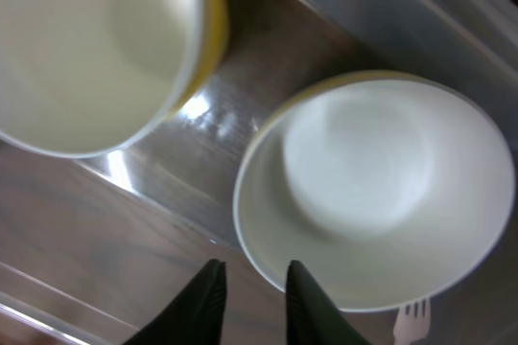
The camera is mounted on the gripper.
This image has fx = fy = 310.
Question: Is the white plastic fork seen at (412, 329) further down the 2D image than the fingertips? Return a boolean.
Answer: True

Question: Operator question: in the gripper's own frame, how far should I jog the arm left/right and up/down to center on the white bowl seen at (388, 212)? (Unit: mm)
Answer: Right by 91mm, down by 42mm

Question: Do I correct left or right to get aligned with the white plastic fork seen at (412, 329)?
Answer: Right

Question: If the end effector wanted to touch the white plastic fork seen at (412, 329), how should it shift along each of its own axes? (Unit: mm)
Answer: Right by 131mm, down by 153mm, forward by 107mm

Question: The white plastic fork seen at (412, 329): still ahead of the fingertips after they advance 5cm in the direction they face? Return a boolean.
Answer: True

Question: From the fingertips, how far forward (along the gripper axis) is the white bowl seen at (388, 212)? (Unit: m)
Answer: 0.109m

